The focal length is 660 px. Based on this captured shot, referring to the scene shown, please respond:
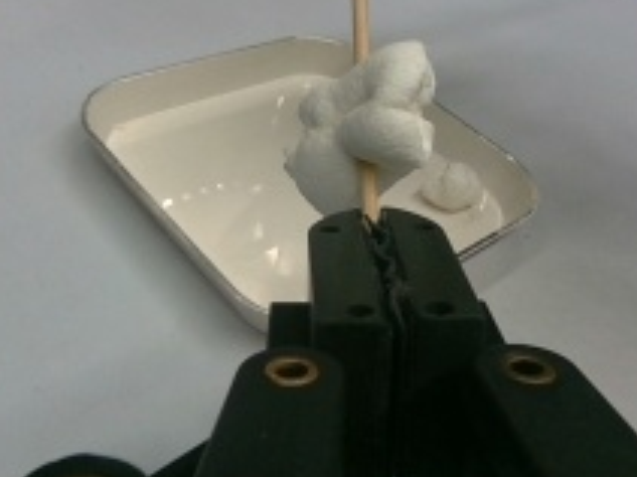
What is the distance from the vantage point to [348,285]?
0.088 m

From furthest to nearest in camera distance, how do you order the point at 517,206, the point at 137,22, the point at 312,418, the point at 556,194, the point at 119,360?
the point at 137,22 > the point at 556,194 > the point at 517,206 > the point at 119,360 > the point at 312,418

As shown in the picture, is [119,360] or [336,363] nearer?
[336,363]

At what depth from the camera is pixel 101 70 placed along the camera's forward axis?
12.33 inches

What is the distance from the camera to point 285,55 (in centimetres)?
33.0

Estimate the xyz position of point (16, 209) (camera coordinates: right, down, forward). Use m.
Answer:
(-0.111, -0.010, 0.239)

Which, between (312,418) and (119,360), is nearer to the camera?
(312,418)

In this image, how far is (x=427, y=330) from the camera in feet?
0.258

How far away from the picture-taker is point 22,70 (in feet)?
0.989

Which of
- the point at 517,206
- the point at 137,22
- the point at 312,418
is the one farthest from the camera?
the point at 137,22

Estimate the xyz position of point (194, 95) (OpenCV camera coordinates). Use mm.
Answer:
(-57, -66, 302)

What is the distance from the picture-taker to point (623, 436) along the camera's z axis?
0.206 ft

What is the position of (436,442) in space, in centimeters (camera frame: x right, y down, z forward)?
(1.5, 2.5, 8.1)

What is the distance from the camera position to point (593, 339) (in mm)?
247

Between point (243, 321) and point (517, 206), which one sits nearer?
point (243, 321)

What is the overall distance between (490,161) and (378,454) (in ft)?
0.761

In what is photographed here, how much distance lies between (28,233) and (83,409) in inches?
3.00

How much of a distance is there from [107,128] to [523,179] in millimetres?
178

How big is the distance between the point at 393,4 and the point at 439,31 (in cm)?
3.9

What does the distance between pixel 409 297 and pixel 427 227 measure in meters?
0.026

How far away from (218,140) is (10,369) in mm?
134

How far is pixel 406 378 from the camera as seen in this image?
0.081 metres

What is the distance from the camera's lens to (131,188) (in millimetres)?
239
